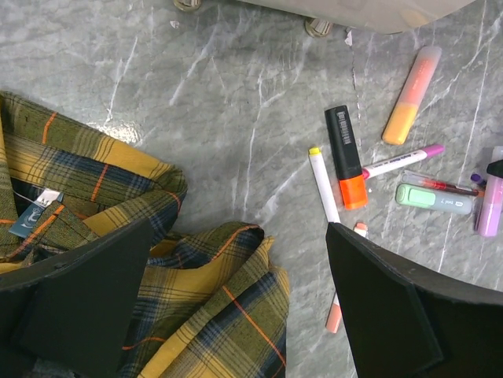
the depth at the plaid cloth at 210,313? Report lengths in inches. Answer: 9.3 inches
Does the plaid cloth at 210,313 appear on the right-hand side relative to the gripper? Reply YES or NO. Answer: NO
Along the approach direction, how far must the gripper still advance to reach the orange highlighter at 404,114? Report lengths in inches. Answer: 7.6 inches
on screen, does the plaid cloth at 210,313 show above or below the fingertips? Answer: Below
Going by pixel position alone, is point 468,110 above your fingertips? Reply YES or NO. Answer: YES
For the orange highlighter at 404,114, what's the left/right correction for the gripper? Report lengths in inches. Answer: Right 6.6 inches
